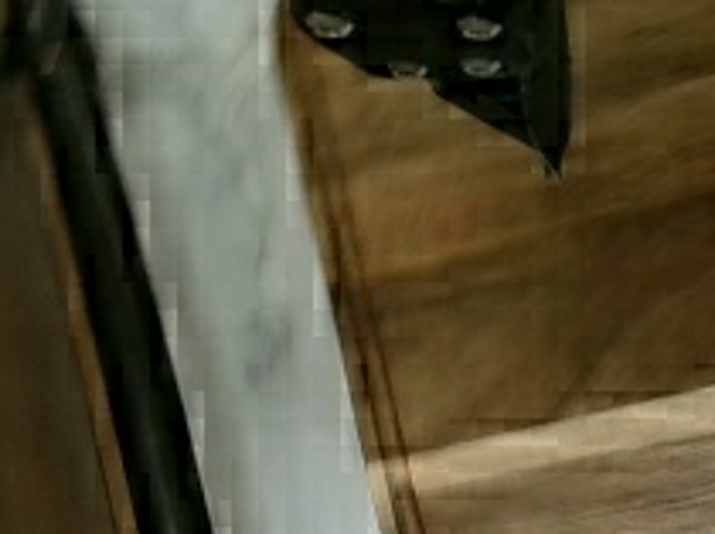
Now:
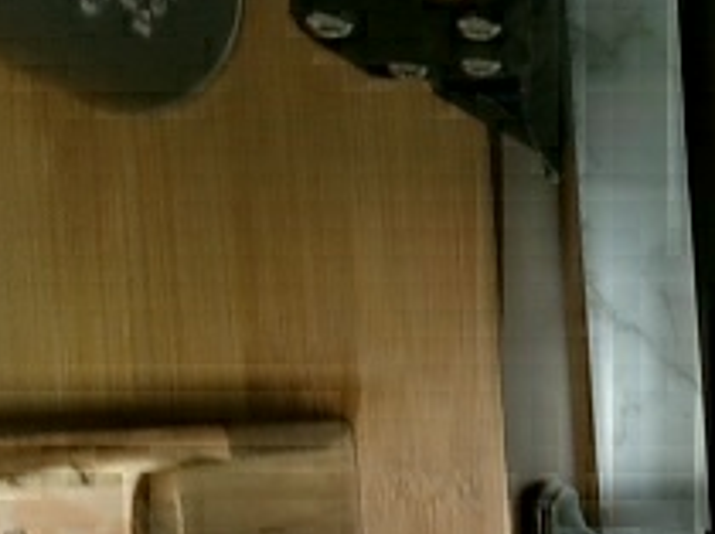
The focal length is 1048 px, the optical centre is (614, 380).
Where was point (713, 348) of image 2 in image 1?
[139, 504]
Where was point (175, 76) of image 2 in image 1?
out of view
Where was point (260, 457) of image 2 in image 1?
out of view
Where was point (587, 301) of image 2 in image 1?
hidden
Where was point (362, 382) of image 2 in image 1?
out of view
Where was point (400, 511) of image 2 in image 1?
out of view
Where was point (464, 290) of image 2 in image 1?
out of view
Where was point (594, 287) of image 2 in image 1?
hidden
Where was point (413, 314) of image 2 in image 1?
out of view
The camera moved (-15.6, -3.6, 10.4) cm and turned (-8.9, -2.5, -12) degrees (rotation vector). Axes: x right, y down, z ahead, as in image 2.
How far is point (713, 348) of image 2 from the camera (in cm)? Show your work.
In image 1: (139, 504)
Lens distortion: small
With the camera's turn undone = (139, 504) rotated by (8.9, 2.5, 12) degrees = (194, 246)
Shift in x = 194 - 713 = -519 px
Pixels from centre = 194 - 614 = -420 px
Depth = (focal length × move right - pixels from centre × move ahead) / shift = (1048 × (-15.6) - (-420) × 10.4) / (-519) = (-16348.8 - (-4368)) / (-519) = -11980.8 / (-519) = 23.1 cm
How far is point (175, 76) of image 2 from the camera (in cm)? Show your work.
In image 1: out of view, so can't triangulate
Depth by eye ≈ 18.6 cm
